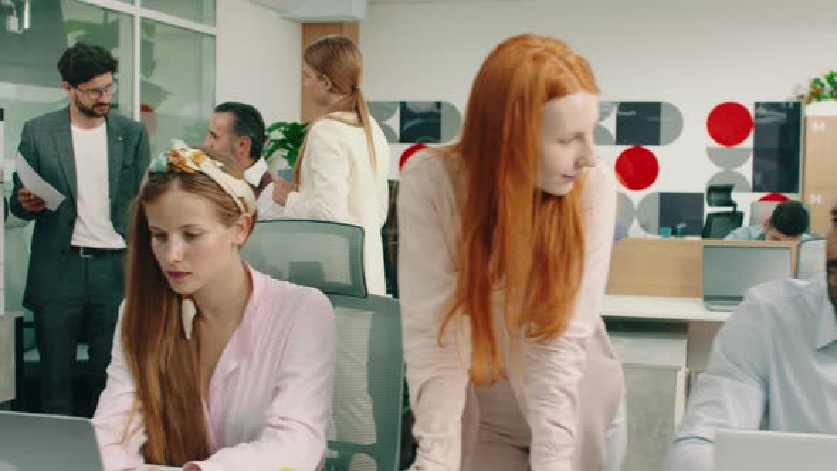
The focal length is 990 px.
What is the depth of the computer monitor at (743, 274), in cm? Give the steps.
Endpoints: (702, 274), (792, 274)
Physical size ≈ 35.8 cm
Size in pixels = 792 - 702 = 90 px
Distance from the camera = focal length · physical size / size in pixels = 990 · 35.8 / 90 = 393.8 cm
